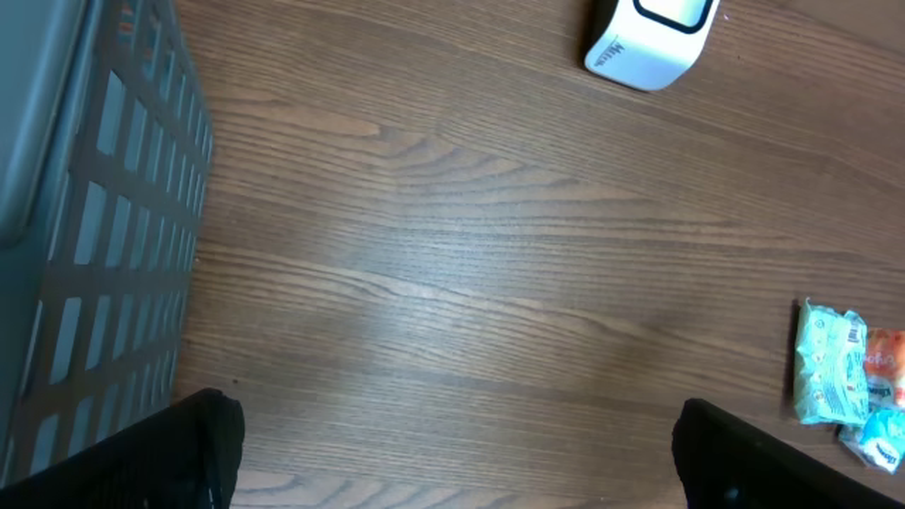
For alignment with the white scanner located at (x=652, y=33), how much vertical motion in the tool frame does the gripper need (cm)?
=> 7.2 cm up.
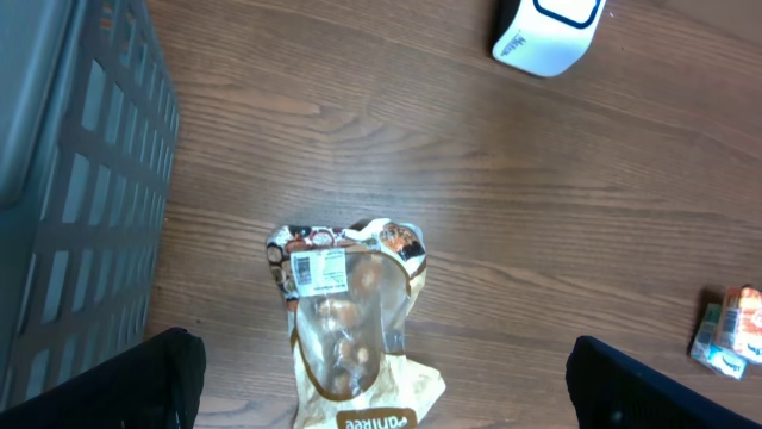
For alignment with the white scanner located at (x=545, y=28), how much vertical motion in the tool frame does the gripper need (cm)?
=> 7.2 cm up.
